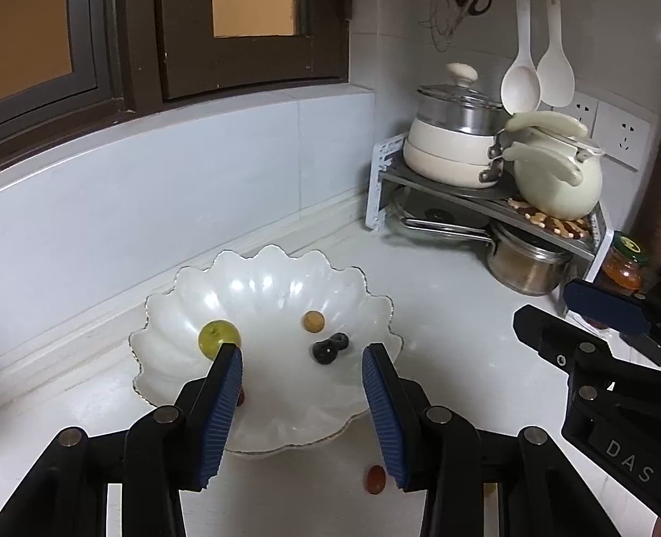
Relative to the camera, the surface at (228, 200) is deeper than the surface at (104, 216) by 12.3 centimeters.
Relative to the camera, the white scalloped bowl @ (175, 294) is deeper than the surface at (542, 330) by 25.3 centimeters.
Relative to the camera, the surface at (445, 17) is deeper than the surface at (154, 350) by 11.1 centimeters.
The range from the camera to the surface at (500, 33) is 39.0 centimeters.
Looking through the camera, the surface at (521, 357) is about 39.3 centimeters away.
